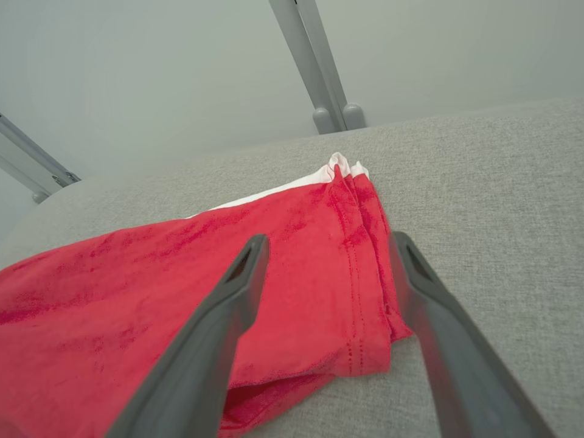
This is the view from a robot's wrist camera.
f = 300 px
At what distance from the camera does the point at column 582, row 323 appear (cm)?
Roughly 11.8 centimeters.
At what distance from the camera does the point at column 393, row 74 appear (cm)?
Roughly 51.2 centimeters.
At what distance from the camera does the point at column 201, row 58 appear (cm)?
Roughly 62.4 centimeters.
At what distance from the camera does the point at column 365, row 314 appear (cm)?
Roughly 15.0 centimeters.
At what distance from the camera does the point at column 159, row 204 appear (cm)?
Roughly 34.7 centimeters.
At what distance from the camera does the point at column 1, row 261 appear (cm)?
Roughly 44.5 centimeters.
